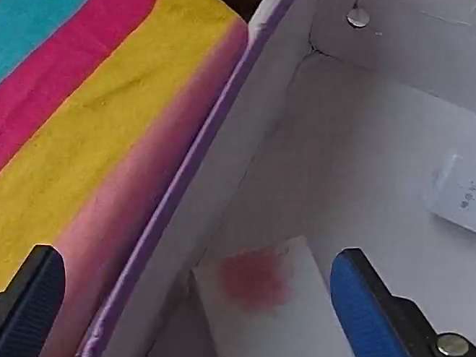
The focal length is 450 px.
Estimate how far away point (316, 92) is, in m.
0.337
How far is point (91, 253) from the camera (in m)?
0.168
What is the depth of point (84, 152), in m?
0.193
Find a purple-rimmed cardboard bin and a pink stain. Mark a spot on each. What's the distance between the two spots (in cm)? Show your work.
Purple-rimmed cardboard bin: at (329, 134), depth ~ 31.6 cm
Pink stain: at (257, 277), depth ~ 22.2 cm
Difference across the image ~ 10.0 cm
Depth difference = 31.6 - 22.2 = 9.4 cm
Straight-line distance = sqrt(difference across the image**2 + depth difference**2) = sqrt(10.0**2 + 9.4**2) = 13.7 cm
